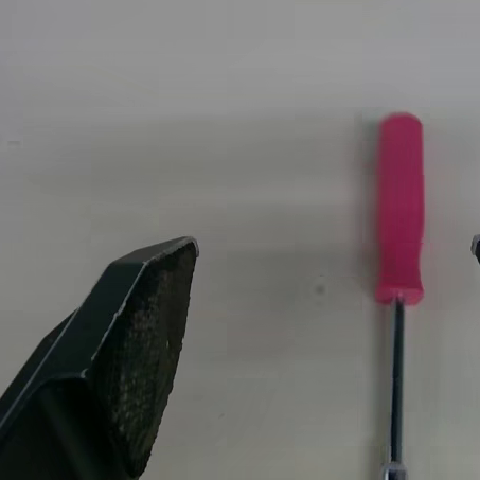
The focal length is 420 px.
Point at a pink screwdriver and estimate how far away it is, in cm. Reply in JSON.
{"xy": [402, 150], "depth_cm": 18.6}
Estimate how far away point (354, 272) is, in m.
0.171
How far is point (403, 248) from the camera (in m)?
0.165
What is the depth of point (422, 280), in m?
0.166
